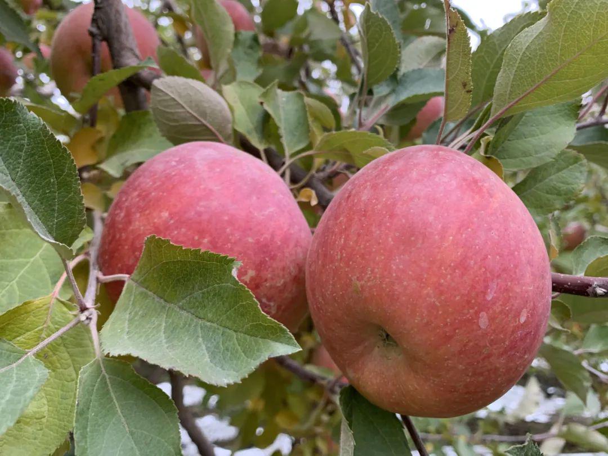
[request] Quick check: width of the green leaf at x=192, y=316? Use centimeters.
[reply] 3.7 cm.
[request] Planning a pinch grasp on the ripe apple at x=428, y=282: how wide is it? Use centimeters.
[reply] 7.5 cm.
